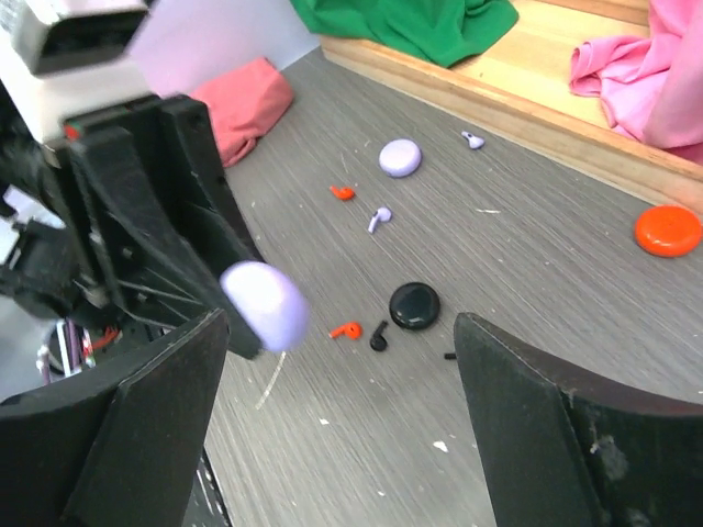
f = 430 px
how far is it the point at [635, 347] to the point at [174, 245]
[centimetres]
Roughly 36.2cm in a straight line.
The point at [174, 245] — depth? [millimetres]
It's about 199mm away.
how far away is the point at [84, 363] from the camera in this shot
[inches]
The depth is 20.1in.
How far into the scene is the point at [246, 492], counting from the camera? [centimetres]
38.6cm from the camera.
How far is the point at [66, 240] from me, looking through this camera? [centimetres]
Its depth is about 42.7cm.
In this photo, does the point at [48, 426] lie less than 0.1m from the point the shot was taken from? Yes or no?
Yes
